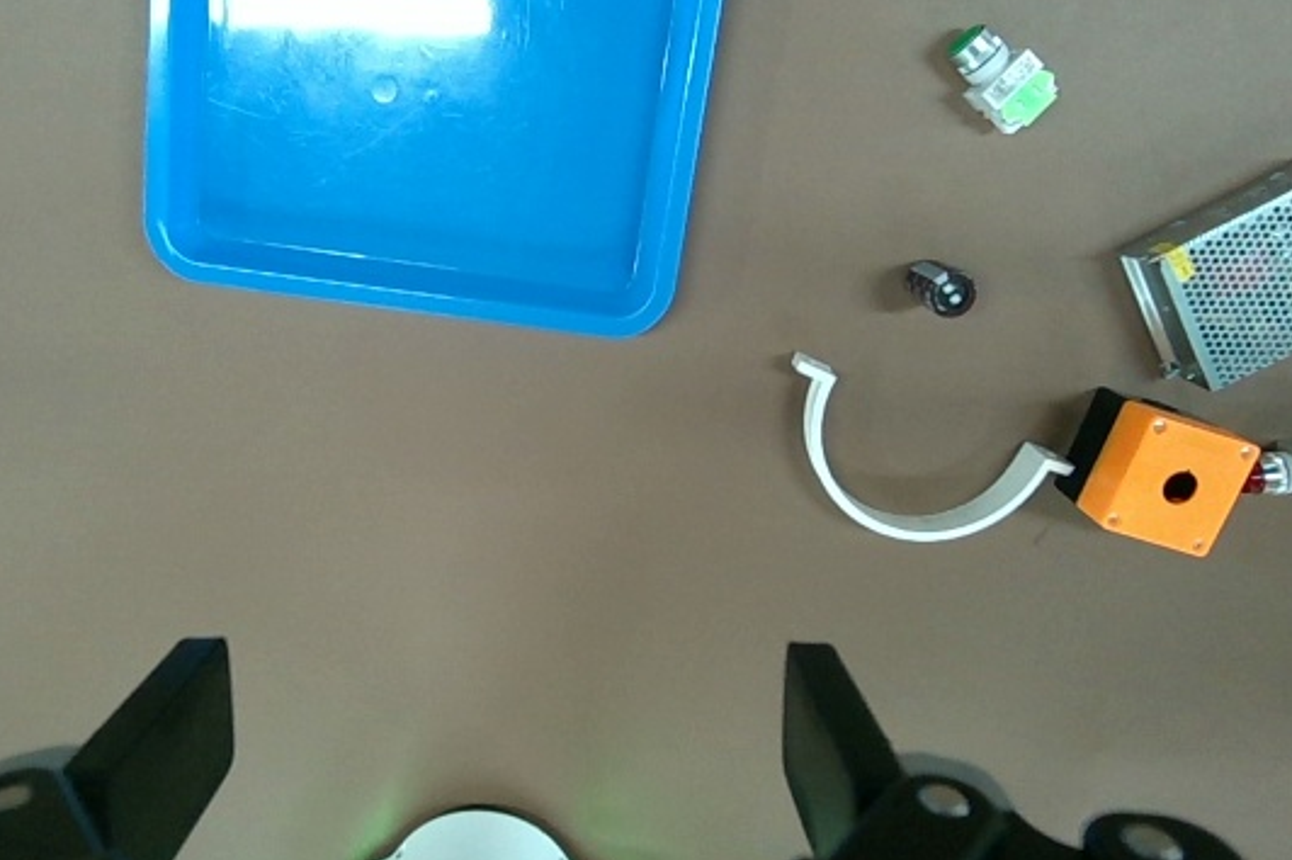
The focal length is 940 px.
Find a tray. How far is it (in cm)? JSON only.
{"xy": [431, 64], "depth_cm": 58.3}
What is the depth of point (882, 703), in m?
0.69
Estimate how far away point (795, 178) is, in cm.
59.7
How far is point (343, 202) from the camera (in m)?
0.60
